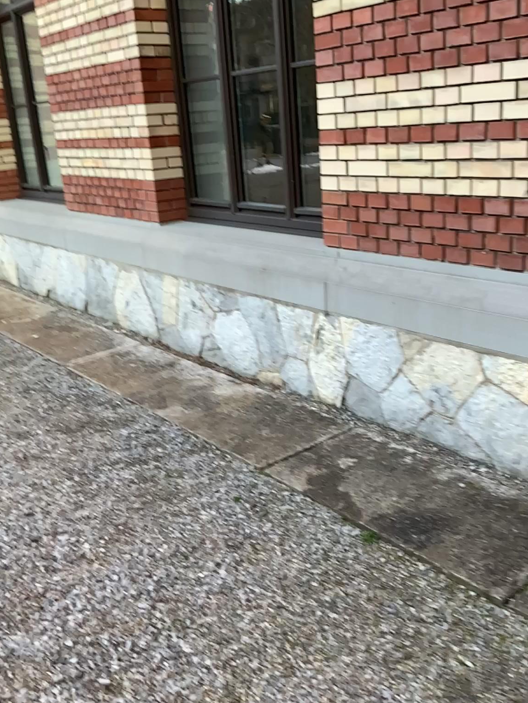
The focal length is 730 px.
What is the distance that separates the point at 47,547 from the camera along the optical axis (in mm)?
2830

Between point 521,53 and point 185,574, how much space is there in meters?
2.21

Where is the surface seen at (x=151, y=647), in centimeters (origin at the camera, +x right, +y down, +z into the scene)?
(-34, 90, 224)

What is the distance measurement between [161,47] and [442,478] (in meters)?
3.34

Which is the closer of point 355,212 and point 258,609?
point 258,609

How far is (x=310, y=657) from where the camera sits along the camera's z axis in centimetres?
212

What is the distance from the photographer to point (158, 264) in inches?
188

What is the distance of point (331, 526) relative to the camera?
2.77m

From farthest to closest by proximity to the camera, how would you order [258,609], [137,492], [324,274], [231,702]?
1. [324,274]
2. [137,492]
3. [258,609]
4. [231,702]

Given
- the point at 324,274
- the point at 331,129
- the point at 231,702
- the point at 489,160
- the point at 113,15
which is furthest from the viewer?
the point at 113,15

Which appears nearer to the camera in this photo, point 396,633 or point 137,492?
point 396,633

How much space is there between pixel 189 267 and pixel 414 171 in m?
1.82

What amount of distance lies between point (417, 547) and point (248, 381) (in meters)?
1.87

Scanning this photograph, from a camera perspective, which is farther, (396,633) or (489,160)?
(489,160)

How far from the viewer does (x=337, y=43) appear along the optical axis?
3251 mm

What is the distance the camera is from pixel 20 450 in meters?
3.70

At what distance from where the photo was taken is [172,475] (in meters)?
3.33

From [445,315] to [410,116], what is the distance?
33.8 inches

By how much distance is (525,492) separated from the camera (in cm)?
283

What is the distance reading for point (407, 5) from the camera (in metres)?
2.94

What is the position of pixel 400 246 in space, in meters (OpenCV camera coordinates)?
(0.62, -0.48, 3.32)

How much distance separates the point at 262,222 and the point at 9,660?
3.22 meters

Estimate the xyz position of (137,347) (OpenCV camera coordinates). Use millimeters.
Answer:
(-830, -29, 4835)
